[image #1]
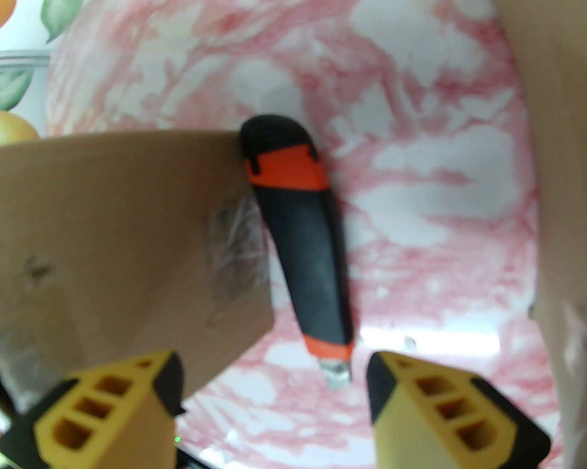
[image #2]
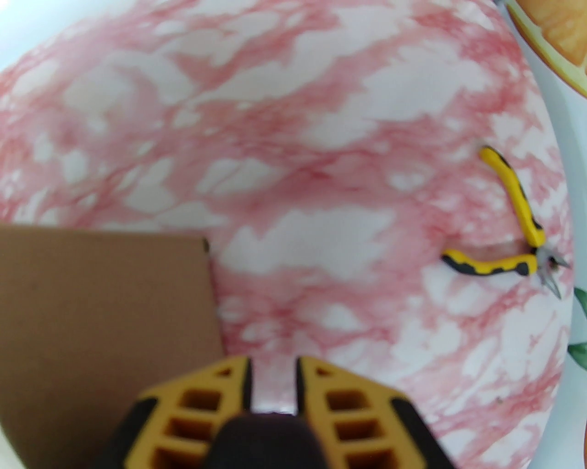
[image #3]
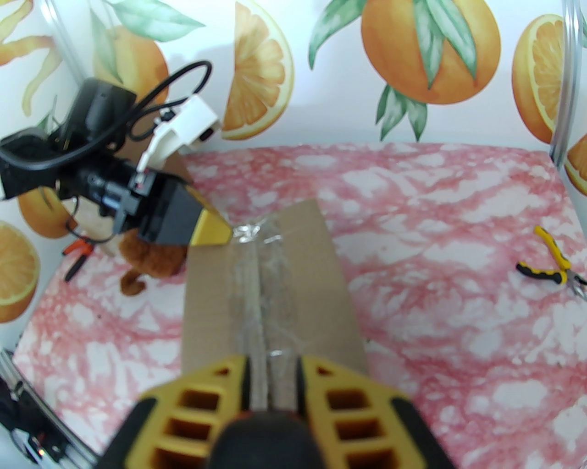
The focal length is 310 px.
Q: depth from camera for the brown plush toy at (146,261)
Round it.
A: I'd estimate 0.43m.
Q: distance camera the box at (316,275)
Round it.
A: Approximately 0.23m.
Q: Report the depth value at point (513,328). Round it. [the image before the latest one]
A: Close to 0.18m.
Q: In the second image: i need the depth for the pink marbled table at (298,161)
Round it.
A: Around 0.20m.
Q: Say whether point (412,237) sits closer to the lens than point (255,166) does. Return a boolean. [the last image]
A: true
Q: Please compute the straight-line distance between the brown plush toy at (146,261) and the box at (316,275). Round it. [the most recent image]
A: Close to 0.31m.
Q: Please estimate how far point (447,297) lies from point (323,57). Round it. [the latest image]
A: Approximately 0.46m.
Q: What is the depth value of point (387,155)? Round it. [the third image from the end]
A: Approximately 0.14m.
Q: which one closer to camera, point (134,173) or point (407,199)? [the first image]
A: That's point (134,173).
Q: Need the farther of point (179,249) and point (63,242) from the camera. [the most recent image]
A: My answer is point (63,242).
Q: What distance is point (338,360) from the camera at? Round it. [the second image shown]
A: It's about 0.19m away.
